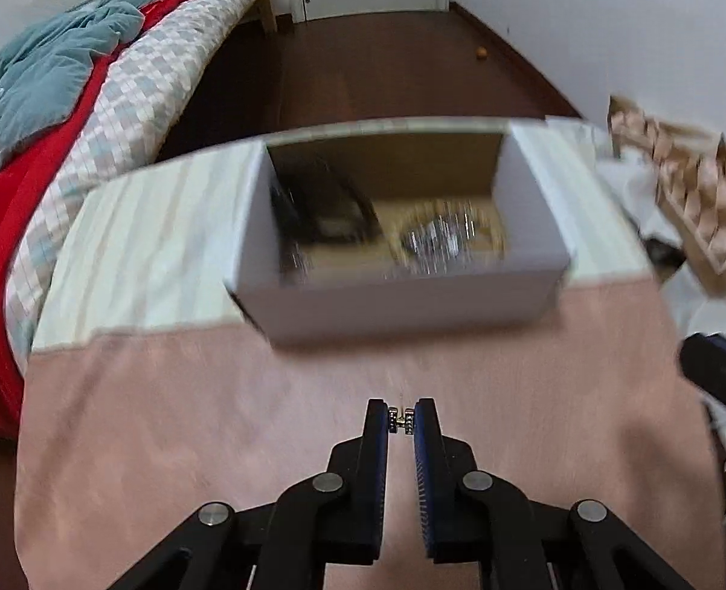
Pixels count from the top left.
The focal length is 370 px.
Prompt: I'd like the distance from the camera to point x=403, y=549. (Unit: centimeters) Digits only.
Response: 16.7

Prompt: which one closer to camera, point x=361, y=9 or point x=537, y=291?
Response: point x=537, y=291

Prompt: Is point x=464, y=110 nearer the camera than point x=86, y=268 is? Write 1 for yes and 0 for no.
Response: 0

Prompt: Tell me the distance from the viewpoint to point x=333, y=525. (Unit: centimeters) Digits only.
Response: 6.3

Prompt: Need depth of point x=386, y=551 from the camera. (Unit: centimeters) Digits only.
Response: 16.7

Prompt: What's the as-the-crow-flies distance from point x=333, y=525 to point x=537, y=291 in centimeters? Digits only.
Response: 17.7

